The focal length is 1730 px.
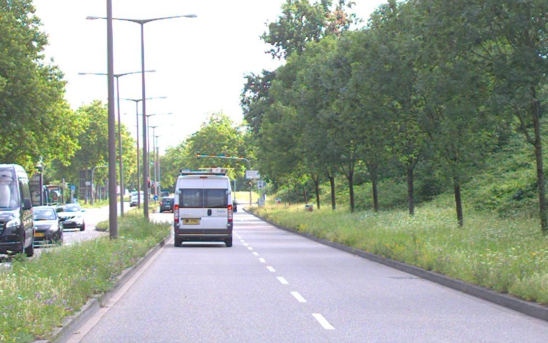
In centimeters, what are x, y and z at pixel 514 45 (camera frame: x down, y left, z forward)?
(-353, -678, 4878)

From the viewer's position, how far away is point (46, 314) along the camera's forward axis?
57.9 feet

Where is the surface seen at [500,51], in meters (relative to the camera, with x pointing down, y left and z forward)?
(-3.26, -6.19, 47.38)

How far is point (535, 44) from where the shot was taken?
46115 millimetres

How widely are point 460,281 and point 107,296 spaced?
10515 mm

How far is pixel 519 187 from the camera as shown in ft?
224

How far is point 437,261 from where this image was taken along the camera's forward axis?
124ft

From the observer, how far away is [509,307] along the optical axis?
83.3ft

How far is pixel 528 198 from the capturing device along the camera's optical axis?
63070 mm

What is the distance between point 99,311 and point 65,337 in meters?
3.77

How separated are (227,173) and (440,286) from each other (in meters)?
29.5

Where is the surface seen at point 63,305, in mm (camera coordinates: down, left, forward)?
(1577, 2483, 20440)

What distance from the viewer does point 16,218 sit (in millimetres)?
45938

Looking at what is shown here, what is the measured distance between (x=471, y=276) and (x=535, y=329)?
1057 cm

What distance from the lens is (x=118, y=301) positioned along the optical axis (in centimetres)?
2490

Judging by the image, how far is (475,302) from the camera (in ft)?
87.4

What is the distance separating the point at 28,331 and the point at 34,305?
2.58m
